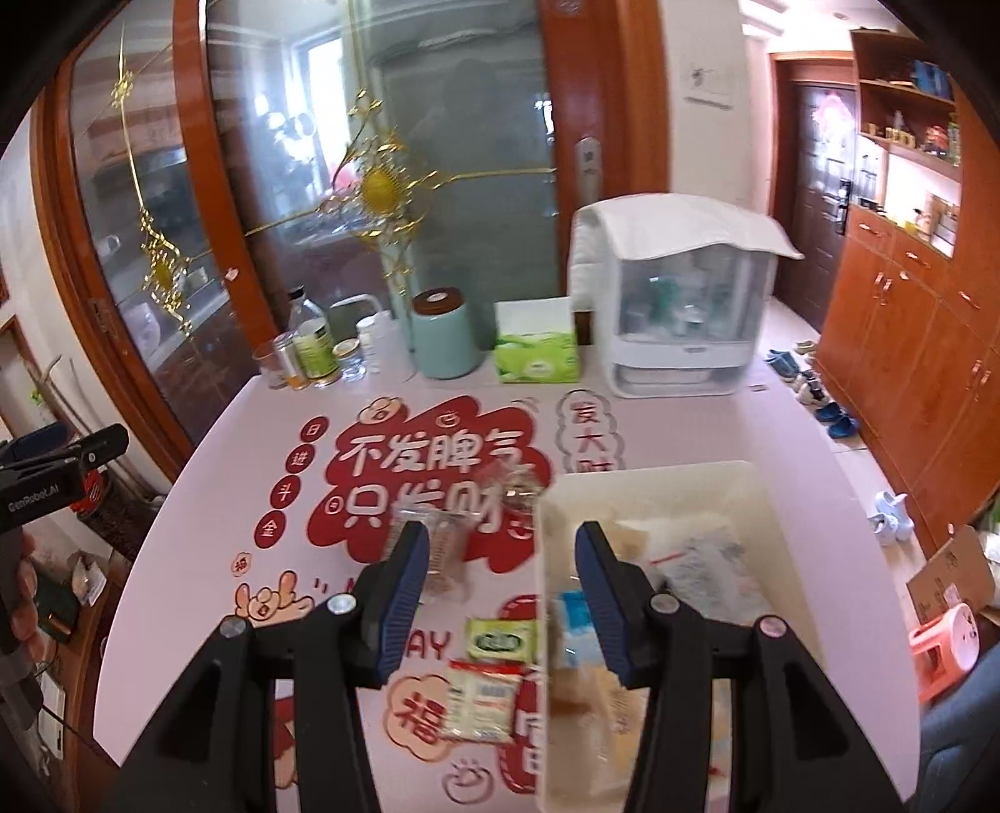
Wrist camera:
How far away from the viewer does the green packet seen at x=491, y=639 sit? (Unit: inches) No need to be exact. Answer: It's roughly 13 inches from the lens.
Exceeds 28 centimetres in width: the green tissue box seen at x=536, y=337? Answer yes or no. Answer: no
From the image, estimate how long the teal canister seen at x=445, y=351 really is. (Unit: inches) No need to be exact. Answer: close to 6 inches
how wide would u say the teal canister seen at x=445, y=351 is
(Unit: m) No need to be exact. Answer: 0.10 metres
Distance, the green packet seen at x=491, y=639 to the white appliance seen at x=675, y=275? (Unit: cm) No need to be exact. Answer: roughly 48 centimetres
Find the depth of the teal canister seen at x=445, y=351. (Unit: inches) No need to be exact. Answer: It's 24 inches away.
